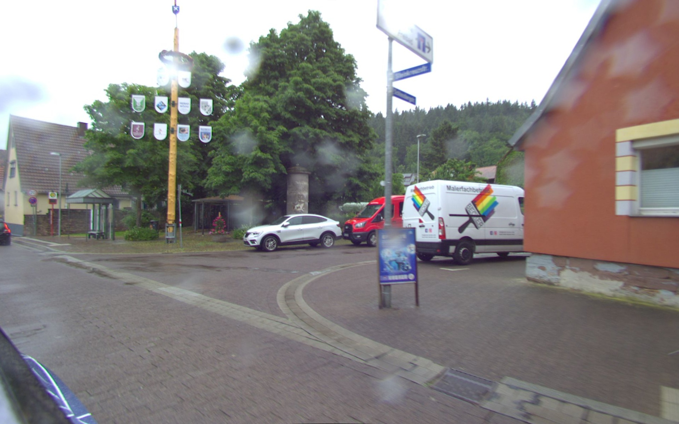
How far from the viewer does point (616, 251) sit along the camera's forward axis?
5879mm

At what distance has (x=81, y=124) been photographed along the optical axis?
35.7 metres

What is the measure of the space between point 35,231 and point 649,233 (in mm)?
37728

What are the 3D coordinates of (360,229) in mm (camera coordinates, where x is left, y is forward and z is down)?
(-1227, 16433, 856)

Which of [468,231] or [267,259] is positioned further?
[267,259]

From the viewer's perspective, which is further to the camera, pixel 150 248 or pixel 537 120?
pixel 150 248

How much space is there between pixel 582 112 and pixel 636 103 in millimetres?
794

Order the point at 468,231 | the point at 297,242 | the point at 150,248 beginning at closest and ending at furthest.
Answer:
1. the point at 468,231
2. the point at 297,242
3. the point at 150,248

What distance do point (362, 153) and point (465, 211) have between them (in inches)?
726

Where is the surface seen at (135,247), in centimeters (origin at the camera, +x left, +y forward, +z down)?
(943, 1679, 172)

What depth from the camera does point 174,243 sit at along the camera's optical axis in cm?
1852

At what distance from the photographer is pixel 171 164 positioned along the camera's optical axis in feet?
60.8

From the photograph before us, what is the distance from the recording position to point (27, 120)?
108 feet

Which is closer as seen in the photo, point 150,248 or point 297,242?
point 297,242

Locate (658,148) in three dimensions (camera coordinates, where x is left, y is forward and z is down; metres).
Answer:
(-4.98, 5.42, -0.93)

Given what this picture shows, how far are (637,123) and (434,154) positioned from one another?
71518 millimetres

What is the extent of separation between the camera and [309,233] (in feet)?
51.3

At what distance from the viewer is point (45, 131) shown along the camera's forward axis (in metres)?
33.4

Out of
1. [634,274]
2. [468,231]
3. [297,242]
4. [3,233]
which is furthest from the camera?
[3,233]

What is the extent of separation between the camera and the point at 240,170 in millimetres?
20309

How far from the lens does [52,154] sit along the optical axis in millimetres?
32640

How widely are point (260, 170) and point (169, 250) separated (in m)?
5.95

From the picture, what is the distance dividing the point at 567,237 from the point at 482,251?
4.10 metres
